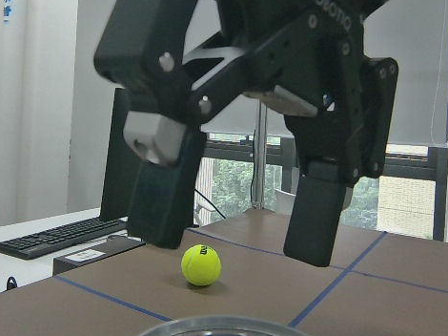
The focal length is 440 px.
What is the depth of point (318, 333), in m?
0.610
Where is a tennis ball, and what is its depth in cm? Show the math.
Location: (201, 263)
Endpoints: (201, 244), (201, 285)
Size in the image = 285 - 244 = 41 px
Actual size ≈ 6.6 cm
Distance from the camera = focal length × actual size / size in the image = 440 × 6.6 / 41 = 70.8 cm
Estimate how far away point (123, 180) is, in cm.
108.3
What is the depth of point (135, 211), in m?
0.139
